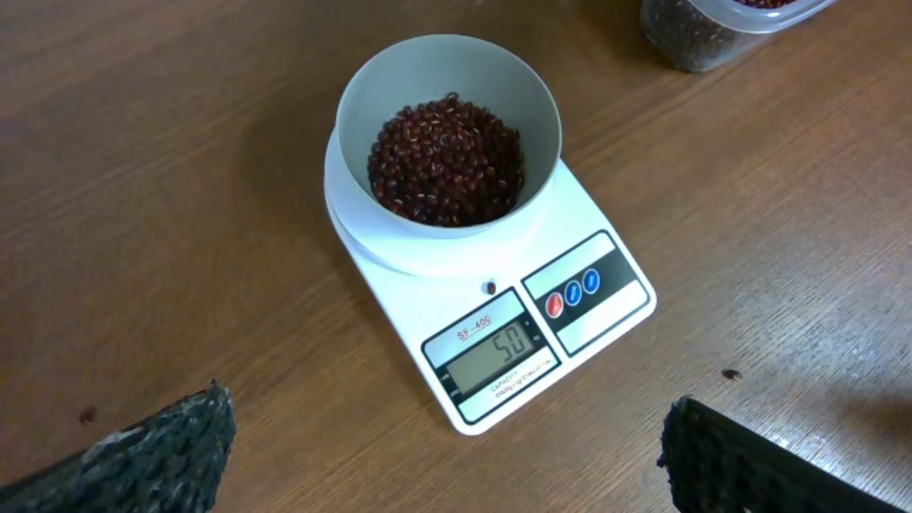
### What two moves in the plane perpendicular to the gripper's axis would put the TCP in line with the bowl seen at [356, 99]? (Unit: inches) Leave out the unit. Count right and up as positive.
[-2.2, 1.5]

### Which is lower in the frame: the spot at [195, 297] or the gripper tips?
the gripper tips

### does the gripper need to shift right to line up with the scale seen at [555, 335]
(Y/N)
Y

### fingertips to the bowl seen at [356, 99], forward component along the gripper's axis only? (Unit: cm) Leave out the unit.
19.7

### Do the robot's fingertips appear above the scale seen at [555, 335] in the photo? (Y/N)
N

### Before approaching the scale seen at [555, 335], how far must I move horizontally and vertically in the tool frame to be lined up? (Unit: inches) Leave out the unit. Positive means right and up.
[2.4, -3.8]

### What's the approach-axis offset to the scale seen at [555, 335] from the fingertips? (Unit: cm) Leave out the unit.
16.3

